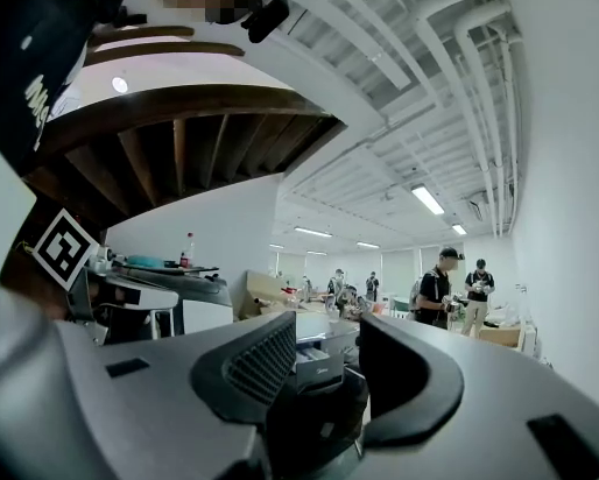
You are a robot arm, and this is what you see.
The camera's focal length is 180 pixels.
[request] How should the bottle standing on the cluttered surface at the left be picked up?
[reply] It should be grasped gently around its body and kept upright as it is lifted.
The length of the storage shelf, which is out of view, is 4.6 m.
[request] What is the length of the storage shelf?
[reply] The length of the storage shelf is 4.6 m.
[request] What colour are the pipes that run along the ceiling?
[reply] The pipes along the ceiling are white.
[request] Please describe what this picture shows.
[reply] The picture is a wide-angle view of a bright indoor workspace with white walls, exposed ceiling pipes and a dark wooden staircase, with several people standing in the background and black gripper jaws in the foreground.
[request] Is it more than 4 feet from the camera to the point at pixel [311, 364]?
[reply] No
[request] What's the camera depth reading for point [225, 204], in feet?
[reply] 6.5 feet.
